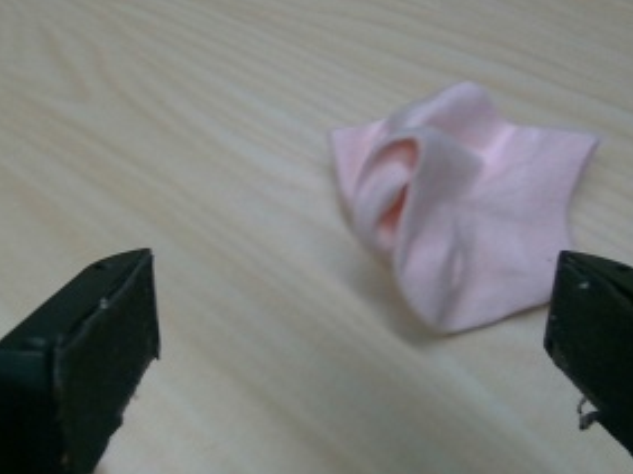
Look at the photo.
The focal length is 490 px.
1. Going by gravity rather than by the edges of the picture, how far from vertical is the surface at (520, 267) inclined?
~88 degrees
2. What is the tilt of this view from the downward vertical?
~25 degrees
